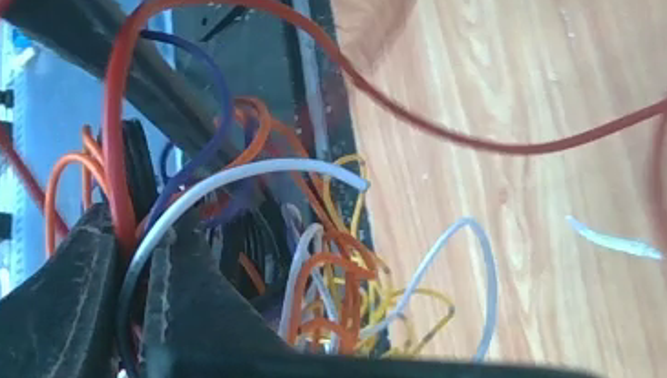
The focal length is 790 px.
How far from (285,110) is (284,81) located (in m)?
0.016

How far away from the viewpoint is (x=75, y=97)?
0.688 metres

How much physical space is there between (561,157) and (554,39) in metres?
0.044

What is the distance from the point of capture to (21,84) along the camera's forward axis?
83.9cm

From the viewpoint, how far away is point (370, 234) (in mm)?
374

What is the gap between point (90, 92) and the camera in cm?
66.1

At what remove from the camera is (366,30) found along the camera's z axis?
0.385 metres

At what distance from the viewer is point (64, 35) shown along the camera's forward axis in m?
0.141

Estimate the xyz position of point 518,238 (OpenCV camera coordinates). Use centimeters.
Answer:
(6.5, 1.7, 30.9)

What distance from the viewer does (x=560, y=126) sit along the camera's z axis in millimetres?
299

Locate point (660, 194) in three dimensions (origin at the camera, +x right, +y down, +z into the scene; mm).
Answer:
(98, 1, 269)

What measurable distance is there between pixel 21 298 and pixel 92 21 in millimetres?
69

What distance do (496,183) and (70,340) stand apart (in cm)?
25.5

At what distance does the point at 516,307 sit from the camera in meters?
0.307

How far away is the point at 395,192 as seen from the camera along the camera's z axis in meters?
0.361

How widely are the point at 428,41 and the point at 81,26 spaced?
0.754 ft

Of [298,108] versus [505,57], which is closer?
[505,57]

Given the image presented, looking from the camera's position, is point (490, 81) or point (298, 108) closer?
point (490, 81)

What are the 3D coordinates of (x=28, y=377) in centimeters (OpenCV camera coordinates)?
(-2.8, 1.7, 6.9)

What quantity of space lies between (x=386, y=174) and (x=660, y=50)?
0.129 m
